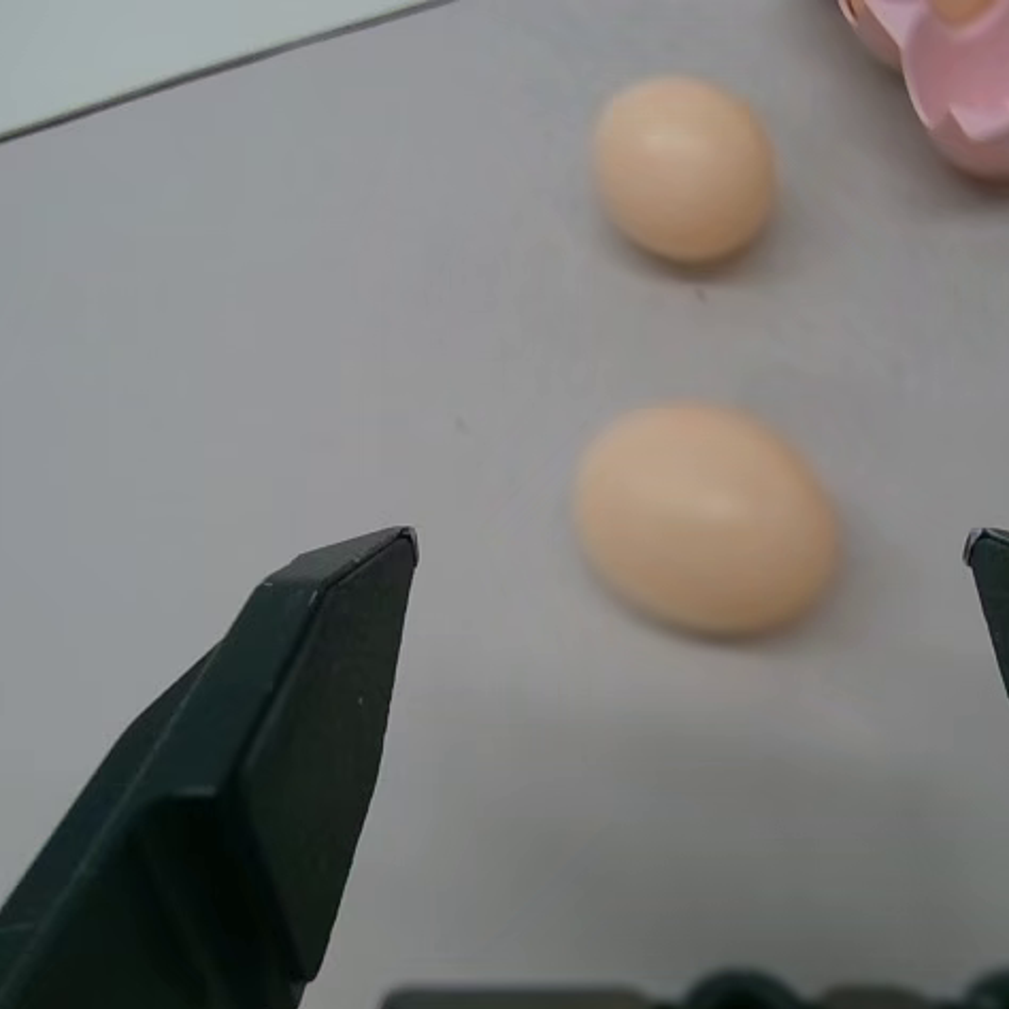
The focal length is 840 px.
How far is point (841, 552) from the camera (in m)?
0.16
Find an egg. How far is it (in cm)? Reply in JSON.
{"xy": [705, 520], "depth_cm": 14.2}
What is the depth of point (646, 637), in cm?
15.4
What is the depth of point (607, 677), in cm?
15.0
